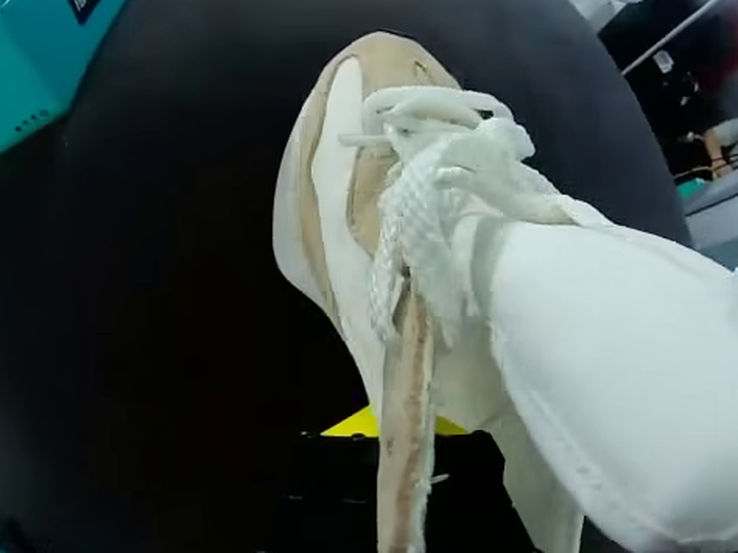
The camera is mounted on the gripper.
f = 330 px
From where the picture was taken, point <502, 78> is about 23.5 centimeters away.
Depth comparison of point <271, 16> and point <327, 207>: the farther is point <271, 16>.
Along the camera's viewing axis, point <441, 320> is 7.4 centimeters out.
Along the camera's viewing axis, point <190, 42> is 19.5 centimeters out.
The estimated depth of point <162, 55> from the camera is 18.9 centimeters.
The depth of point <606, 172> is 23.8 centimeters.
The distance separating point <190, 42> and point <327, 207> is roughly 23.0 centimeters.
